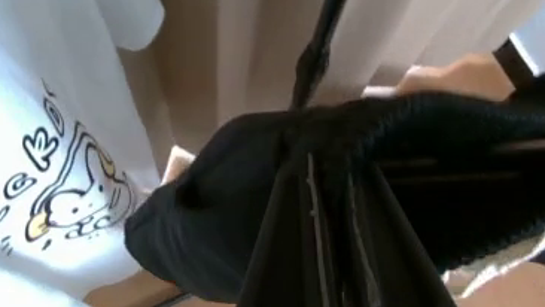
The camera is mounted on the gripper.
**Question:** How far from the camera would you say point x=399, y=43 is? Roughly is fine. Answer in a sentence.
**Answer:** Point x=399, y=43 has a depth from the camera of 120 cm.

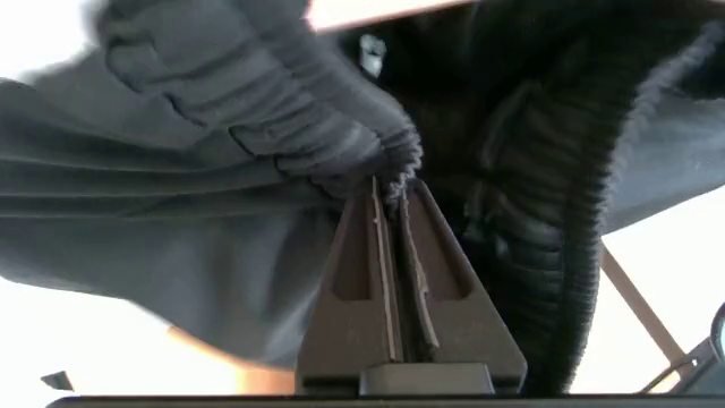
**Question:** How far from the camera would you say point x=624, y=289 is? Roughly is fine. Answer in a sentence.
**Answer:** Point x=624, y=289 has a depth from the camera of 132 cm.

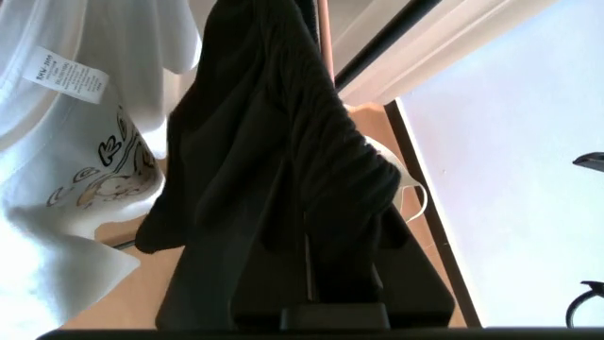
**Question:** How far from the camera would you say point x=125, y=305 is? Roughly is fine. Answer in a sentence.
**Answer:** Point x=125, y=305 has a depth from the camera of 103 cm.

